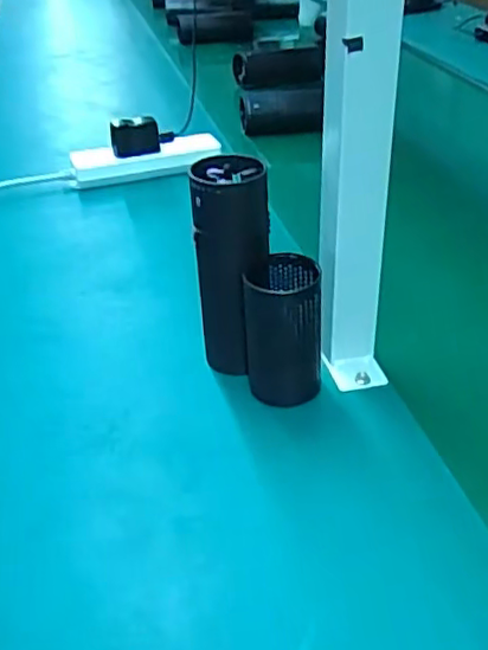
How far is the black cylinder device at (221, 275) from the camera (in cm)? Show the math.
Edges: (227, 154), (236, 375)
Real size: about 16.6 cm
Size in pixels = sqrt((236 - 227)^2 + (375 - 154)^2) = 221 px
Focal length: about 720 px
Depth = focal length * real size / size in pixels = 720 * 16.6 / 221 = 54.1 cm
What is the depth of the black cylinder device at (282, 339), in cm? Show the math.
Edges: (282, 252), (281, 407)
Real size: about 11.4 cm
Size in pixels = sqrt((282 - 281)^2 + (407 - 252)^2) = 155 px
Depth = focal length * real size / size in pixels = 720 * 11.4 / 155 = 53.0 cm
